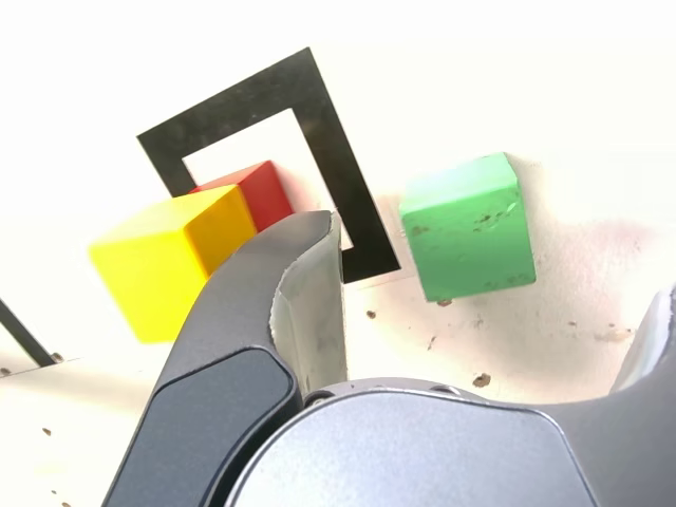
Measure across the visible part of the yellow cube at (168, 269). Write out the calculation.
Real size ≈ 5.4 cm
Edges: (116, 300), (252, 220)
Apparent size = √((252 - 116)² + (300 - 220)²) = 158 px
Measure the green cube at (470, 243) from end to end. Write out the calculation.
Real size ≈ 5.0 cm
Edges: (452, 169), (482, 292)
Apparent size = √((482 - 452)² + (292 - 169)²) = 127 px
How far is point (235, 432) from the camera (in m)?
0.061
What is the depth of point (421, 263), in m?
0.153
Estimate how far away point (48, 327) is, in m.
0.284
